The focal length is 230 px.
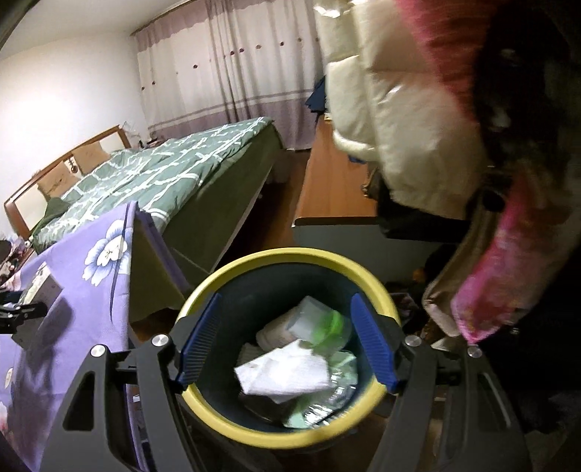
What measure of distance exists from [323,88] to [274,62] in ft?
2.830

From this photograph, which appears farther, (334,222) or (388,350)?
(334,222)

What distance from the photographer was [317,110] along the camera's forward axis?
1927mm

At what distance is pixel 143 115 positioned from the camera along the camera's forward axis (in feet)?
8.561

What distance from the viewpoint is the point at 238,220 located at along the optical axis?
121.9 cm

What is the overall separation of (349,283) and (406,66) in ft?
0.768

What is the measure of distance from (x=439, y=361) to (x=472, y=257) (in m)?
0.176

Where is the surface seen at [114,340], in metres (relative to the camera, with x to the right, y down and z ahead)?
(-0.167, 0.100, 0.153)

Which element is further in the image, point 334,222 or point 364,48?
point 334,222

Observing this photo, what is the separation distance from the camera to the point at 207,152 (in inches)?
48.03

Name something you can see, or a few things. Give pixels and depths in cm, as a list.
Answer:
- bin [288,426]: 20.0 cm
- green-capped bottle [326,322]: 27.6 cm
- white tissue [285,370]: 23.3 cm

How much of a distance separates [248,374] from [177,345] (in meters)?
0.205

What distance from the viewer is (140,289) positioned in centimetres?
48.9

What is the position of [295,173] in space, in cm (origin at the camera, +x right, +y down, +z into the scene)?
(5.3, -64.3, 229.1)

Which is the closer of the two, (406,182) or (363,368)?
(406,182)

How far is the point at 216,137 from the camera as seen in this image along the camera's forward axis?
155.4 centimetres

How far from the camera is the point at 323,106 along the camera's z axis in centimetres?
186.2

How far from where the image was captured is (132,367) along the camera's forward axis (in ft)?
0.194
